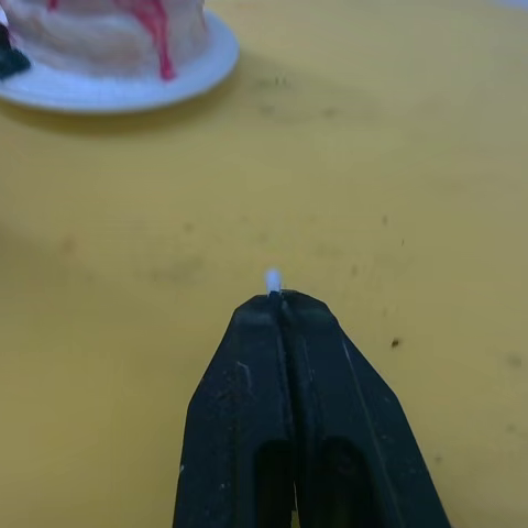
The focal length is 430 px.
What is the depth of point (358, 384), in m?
0.067
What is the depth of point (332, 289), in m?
0.123
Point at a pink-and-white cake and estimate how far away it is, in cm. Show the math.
Position in the image: (94, 37)
Edges: (14, 40), (207, 40)
Size in pixels = 207 - 14 = 193 px
True size ≈ 7.8 cm
Depth = focal length × true size / size in pixels = 430 × 7.8 / 193 = 17.4 cm
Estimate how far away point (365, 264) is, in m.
0.131
